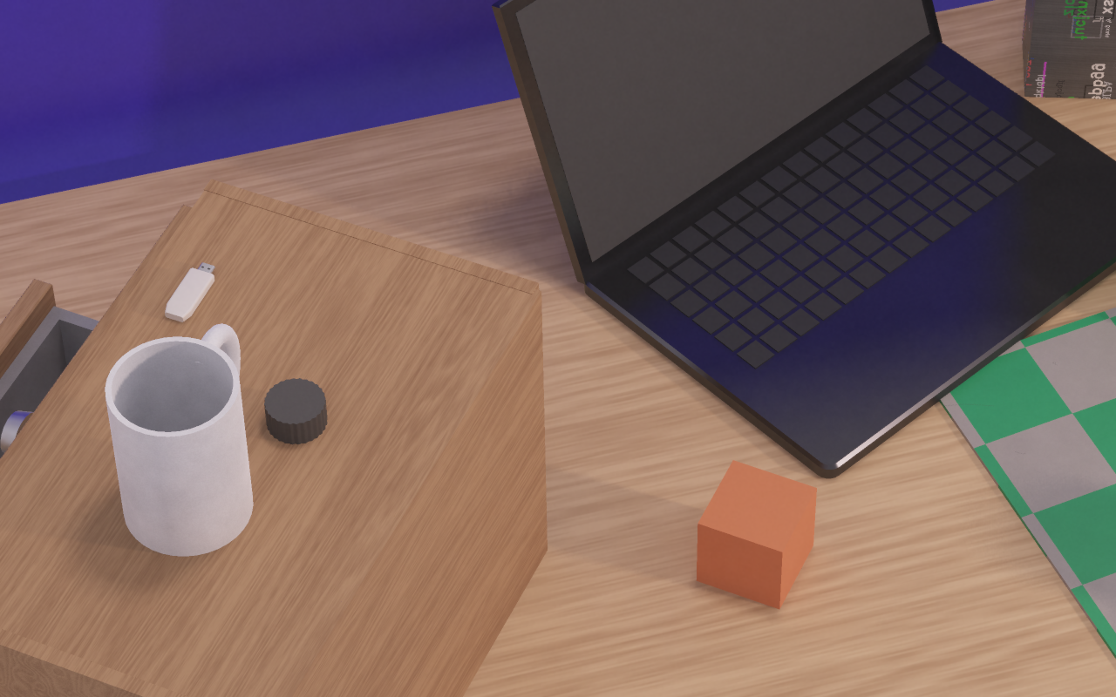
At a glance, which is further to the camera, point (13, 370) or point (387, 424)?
point (13, 370)

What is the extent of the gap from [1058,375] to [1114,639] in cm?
19.9

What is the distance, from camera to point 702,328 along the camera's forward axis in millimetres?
2225

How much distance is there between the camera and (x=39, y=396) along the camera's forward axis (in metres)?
2.15

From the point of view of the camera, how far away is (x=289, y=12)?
2325 mm

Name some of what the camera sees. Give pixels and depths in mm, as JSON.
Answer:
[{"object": "mug", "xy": [173, 466], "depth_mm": 1797}, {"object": "cube", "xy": [756, 534], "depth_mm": 2067}]

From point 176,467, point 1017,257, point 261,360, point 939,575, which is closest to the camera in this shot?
point 176,467

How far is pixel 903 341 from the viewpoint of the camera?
221.6cm

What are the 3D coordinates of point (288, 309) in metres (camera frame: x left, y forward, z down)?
(0.142, 1.960, -0.020)

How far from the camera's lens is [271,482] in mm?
1880

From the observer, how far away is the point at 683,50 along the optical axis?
2.25 meters

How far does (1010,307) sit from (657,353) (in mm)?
214

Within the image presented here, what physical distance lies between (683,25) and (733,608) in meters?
0.38

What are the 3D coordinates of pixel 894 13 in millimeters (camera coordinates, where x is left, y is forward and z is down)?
(-214, 2360, -213)

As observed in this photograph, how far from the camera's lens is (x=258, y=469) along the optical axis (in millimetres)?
1886

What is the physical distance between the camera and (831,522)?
7.015ft

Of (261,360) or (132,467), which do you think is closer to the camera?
(132,467)

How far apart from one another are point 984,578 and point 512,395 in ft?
1.04
